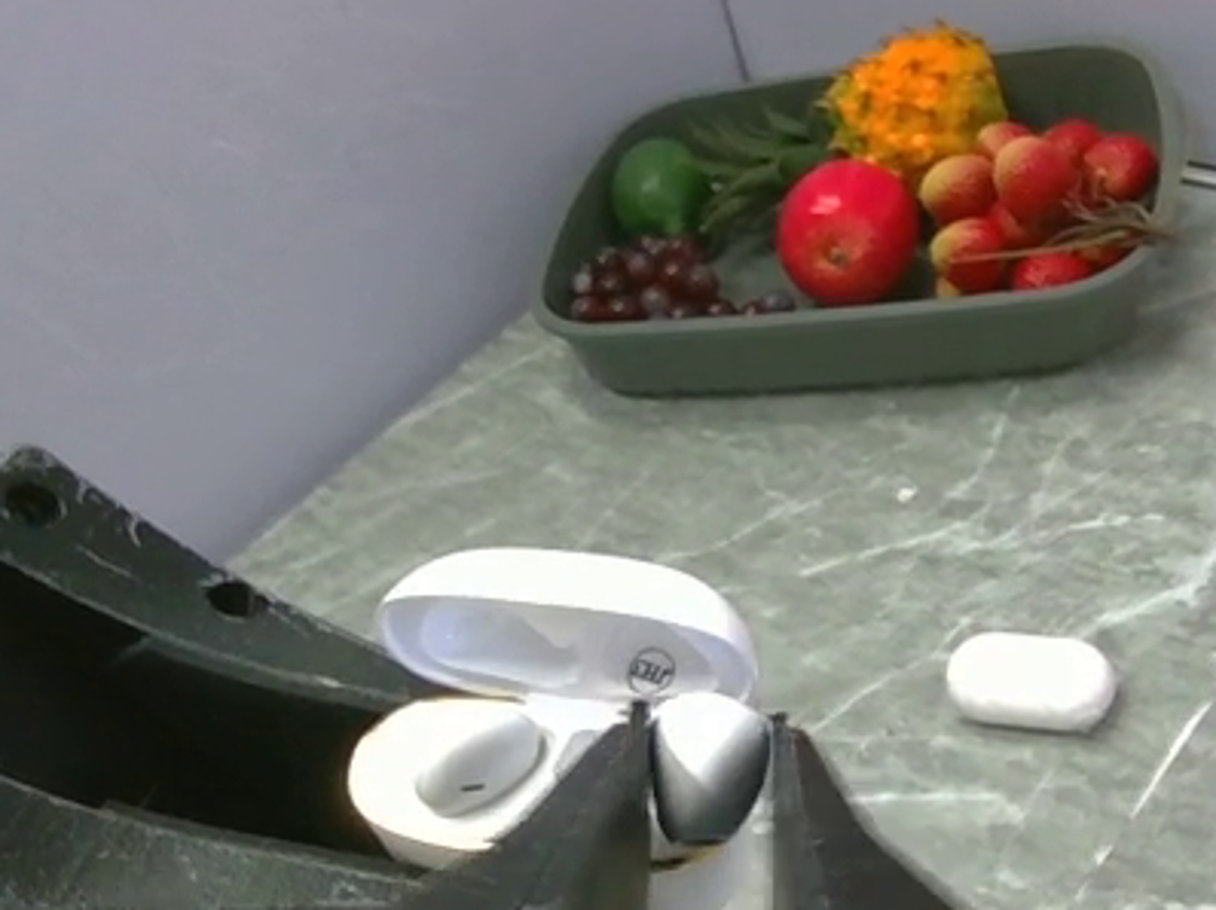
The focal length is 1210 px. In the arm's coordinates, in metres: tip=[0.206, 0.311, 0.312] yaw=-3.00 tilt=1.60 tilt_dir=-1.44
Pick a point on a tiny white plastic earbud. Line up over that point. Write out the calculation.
Tiny white plastic earbud: pixel (493, 752)
Spot straight below the gripper: (706, 755)
Offset right in the image ≈ -0.029 m
Offset up in the image ≈ 0.005 m
Image right, in the arm's axes = (cos(yaw), sin(yaw)) = (cos(-3.00), sin(-3.00)) = (-0.990, -0.141)
Image up, in the arm's axes = (-sin(yaw), cos(yaw)) = (0.141, -0.990)
Move = offset right * image right + offset up * image up = -0.029 * (-0.990, -0.141) + 0.005 * (0.141, -0.990) = (0.029, -0.001) m
New position = tip + move = (0.206, 0.311) + (0.029, -0.001) = (0.235, 0.310) m
Length of the move = sqrt(0.029^2 + (-0.001)^2) = 0.029 m
Already lined up (within 0.02 m)? 0.029 >= 0.02, so no
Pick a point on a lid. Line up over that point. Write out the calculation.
Lid: pixel (493, 621)
Spot straight below the gripper: (706, 755)
Offset right in the image ≈ -0.028 m
Offset up in the image ≈ 0.021 m
Image right, in the arm's axes = (cos(yaw), sin(yaw)) = (cos(-3.00), sin(-3.00)) = (-0.990, -0.141)
Image up, in the arm's axes = (-sin(yaw), cos(yaw)) = (0.141, -0.990)
Move = offset right * image right + offset up * image up = -0.028 * (-0.990, -0.141) + 0.021 * (0.141, -0.990) = (0.031, -0.017) m
New position = tip + move = (0.206, 0.311) + (0.031, -0.017) = (0.237, 0.294) m
Length of the move = sqrt(0.031^2 + (-0.017)^2) = 0.035 m
Already lined up (within 0.02 m)? 0.035 >= 0.02, so no
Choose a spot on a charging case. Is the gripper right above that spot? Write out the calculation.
Charging case: pixel (575, 636)
Spot straight below the gripper: (706, 755)
Offset right in the image ≈ -0.017 m
Offset up in the image ≈ 0.020 m
Image right, in the arm's axes = (cos(yaw), sin(yaw)) = (cos(-3.00), sin(-3.00)) = (-0.990, -0.141)
Image up, in the arm's axes = (-sin(yaw), cos(yaw)) = (0.141, -0.990)
Move = offset right * image right + offset up * image up = -0.017 * (-0.990, -0.141) + 0.020 * (0.141, -0.990) = (0.020, -0.017) m
New position = tip + move = (0.206, 0.311) + (0.020, -0.017) = (0.226, 0.294) m
Length of the move = sqrt(0.020^2 + (-0.017)^2) = 0.026 m
Lined up (within 0.02 m)? 0.026 >= 0.02, so no
